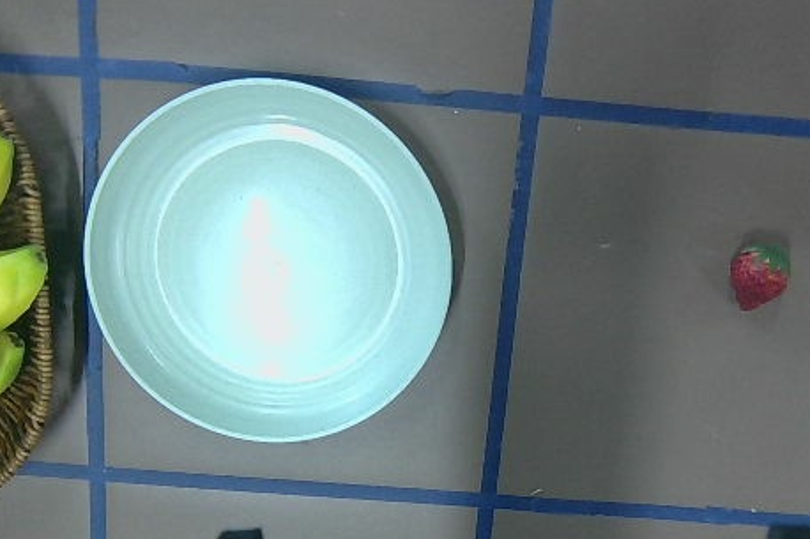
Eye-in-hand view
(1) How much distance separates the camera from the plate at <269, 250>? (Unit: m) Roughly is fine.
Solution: 0.46 metres
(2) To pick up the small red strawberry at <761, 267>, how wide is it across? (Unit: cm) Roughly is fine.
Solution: 3 centimetres
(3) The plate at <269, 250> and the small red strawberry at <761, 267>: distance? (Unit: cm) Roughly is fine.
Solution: 27 centimetres
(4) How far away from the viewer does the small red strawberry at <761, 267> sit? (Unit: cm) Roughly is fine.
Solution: 45 centimetres
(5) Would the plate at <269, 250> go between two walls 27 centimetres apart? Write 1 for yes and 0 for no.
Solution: 1
